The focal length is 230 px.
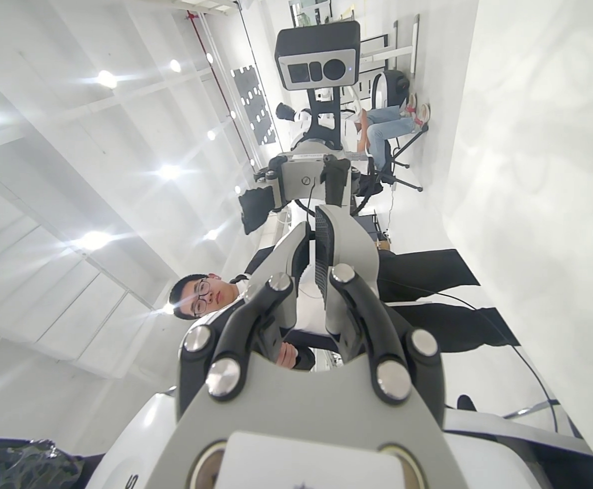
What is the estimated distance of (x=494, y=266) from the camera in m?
0.326

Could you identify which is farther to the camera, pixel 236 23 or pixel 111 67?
pixel 236 23

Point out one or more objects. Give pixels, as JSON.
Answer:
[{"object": "zip tie", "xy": [311, 194]}]

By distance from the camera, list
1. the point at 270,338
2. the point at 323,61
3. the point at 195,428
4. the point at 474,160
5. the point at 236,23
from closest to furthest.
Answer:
1. the point at 195,428
2. the point at 270,338
3. the point at 323,61
4. the point at 474,160
5. the point at 236,23

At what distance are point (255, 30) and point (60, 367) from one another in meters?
6.745

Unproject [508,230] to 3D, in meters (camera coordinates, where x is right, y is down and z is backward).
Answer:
(0.287, -0.020, -0.282)

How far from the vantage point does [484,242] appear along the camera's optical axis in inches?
13.32

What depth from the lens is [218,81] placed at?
5.131 meters

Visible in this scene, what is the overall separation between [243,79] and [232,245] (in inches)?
158.39

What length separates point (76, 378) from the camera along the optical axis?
10.488 feet

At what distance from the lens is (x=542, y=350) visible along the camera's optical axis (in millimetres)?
267

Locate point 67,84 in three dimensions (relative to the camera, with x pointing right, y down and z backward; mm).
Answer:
(-2925, -2066, -2822)

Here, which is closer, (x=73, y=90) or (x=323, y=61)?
(x=323, y=61)

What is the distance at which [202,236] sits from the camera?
462.9 centimetres

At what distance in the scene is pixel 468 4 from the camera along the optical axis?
1.095 m

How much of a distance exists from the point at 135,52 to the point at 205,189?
2.444 m

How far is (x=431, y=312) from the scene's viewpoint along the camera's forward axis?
0.730 m

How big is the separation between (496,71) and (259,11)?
6.508m
